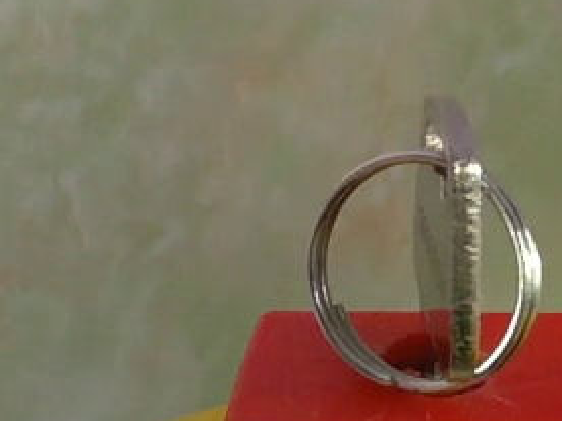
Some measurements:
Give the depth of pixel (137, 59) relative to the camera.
About 30.0 cm.
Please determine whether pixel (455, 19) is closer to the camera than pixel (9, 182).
Yes.
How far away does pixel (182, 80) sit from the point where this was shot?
About 29.0 cm.
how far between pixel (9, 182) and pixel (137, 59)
About 6.2 cm.
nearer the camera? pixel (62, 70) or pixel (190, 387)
Pixel (190, 387).
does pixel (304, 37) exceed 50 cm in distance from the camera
No.
